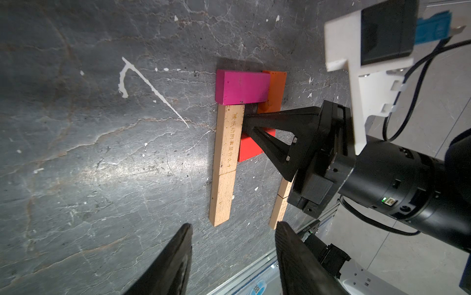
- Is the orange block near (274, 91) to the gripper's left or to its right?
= right
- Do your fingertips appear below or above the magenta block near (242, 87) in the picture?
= below
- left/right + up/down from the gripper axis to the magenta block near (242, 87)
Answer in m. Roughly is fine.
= right by 0.01 / up by 0.06
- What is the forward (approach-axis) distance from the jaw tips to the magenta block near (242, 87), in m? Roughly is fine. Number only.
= 0.10
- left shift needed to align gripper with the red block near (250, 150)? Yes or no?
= no
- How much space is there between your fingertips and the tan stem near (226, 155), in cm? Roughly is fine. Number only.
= 9
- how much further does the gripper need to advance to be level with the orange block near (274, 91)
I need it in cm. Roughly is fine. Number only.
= 13
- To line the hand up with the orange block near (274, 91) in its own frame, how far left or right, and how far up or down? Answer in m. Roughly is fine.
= right by 0.05 / up by 0.05
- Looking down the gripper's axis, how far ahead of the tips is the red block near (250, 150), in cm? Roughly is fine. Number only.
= 11
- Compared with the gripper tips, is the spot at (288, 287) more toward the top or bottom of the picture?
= bottom
